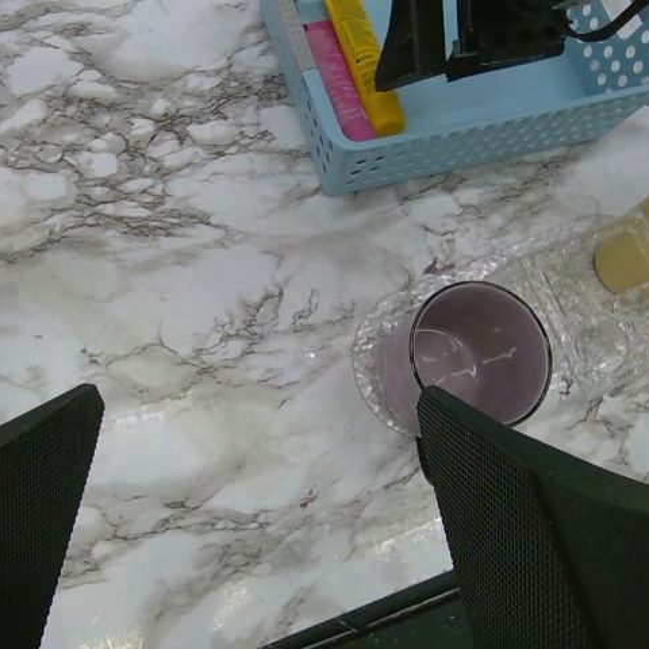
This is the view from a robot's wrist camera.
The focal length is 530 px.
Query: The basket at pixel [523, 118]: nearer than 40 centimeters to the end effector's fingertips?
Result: yes
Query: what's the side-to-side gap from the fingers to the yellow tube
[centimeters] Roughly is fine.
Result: right 7
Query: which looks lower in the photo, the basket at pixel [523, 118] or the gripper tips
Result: the gripper tips
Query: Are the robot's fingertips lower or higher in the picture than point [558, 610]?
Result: higher
